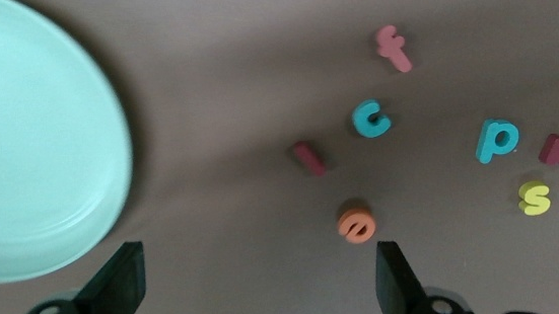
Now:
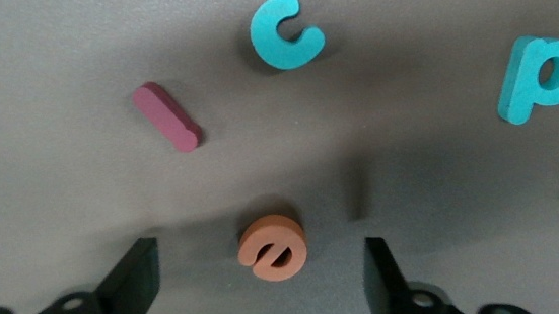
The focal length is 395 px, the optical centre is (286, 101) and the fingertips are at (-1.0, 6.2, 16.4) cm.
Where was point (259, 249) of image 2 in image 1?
[349, 226]
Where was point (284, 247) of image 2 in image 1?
[363, 225]
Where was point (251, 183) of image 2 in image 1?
[347, 191]
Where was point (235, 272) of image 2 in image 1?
[335, 239]
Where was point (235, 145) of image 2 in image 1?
[342, 172]
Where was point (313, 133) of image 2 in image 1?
[382, 165]
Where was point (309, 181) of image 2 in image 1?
[377, 190]
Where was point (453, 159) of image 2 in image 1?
[452, 180]
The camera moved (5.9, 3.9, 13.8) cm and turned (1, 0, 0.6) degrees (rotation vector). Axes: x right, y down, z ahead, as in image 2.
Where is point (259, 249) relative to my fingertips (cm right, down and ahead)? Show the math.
Match in image 1: (349, 226)
Lens distortion: small
Corrected for the turn = (349, 226) rotated by (-1, 0, -0.6) degrees = (351, 233)
Shift in x = 351 - 259 = 92 px
Pixels from centre = 351 - 286 = 65 px
Depth = (focal length * move right - pixels from centre * move ahead) / shift = (395 * 5.9 - 65 * 13.8) / 92 = (2330.5 - 897) / 92 = 1433.5 / 92 = 15.6 cm
Right of the camera = (x - centre x) * depth / focal length = (259 - 286) * 15.6 / 395 = -1.1 cm
Down from the camera = (y - centre y) * depth / focal length = (249 - 101) * 15.6 / 395 = 5.8 cm
Offset = (right, down, depth) - fingertips = (-1.1, 5.8, 15.6) - (-1.0, 6.2, 16.4) = (-0.1, -0.4, -0.8) cm
Between the fingers? yes
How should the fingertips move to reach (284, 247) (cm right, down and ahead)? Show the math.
Match in image 1: (363, 225)
Lens distortion: small
Corrected for the turn = (363, 225) rotated by (-1, 0, -0.6) degrees = (365, 232)
Shift in x = 365 - 284 = 81 px
Pixels from centre = 365 - 286 = 79 px
Depth = (focal length * move right - pixels from centre * move ahead) / shift = (395 * 5.9 - 79 * 13.8) / 81 = (2330.5 - 1090.2) / 81 = 1240.3 / 81 = 15.3 cm
Right of the camera = (x - centre x) * depth / focal length = (284 - 286) * 15.3 / 395 = -0.1 cm
Down from the camera = (y - centre y) * depth / focal length = (247 - 101) * 15.3 / 395 = 5.7 cm
Offset = (right, down, depth) - fingertips = (-0.1, 5.7, 15.3) - (-1.0, 6.2, 16.4) = (0.9, -0.5, -1.1) cm
Between the fingers? yes
